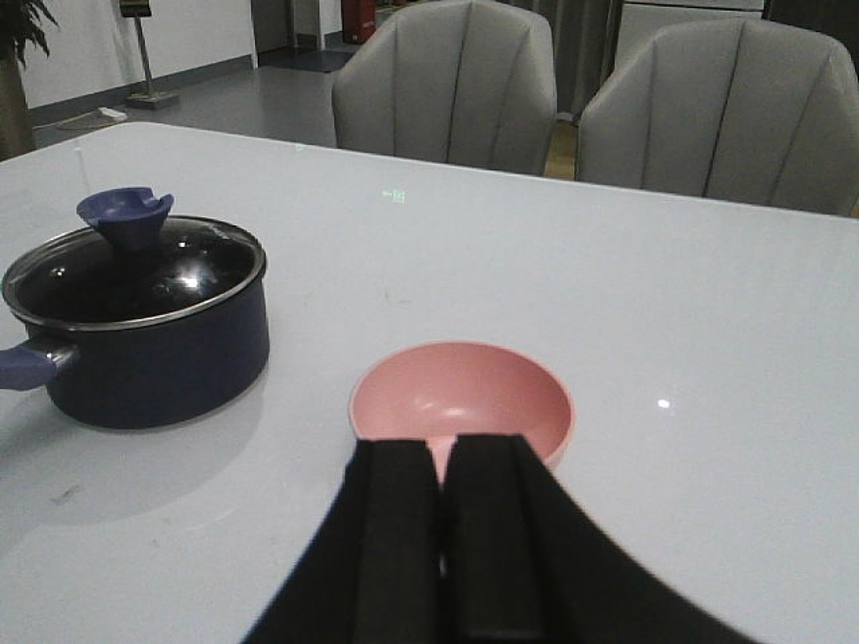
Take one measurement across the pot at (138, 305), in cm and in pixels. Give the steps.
Actual span ≈ 16.8 cm
Edge pixels: (134, 188), (134, 427)
Span in the image = 427 − 188 = 239 px
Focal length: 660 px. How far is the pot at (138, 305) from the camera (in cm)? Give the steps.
Depth = focal length × actual span / span in the image = 660 × 16.8 / 239 = 46.4 cm
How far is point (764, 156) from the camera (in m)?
1.149
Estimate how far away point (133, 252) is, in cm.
45.6
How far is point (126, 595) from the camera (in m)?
0.347
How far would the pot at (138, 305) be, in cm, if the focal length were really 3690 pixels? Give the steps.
Depth = focal length × actual span / span in the image = 3690 × 16.8 / 239 = 259.4 cm
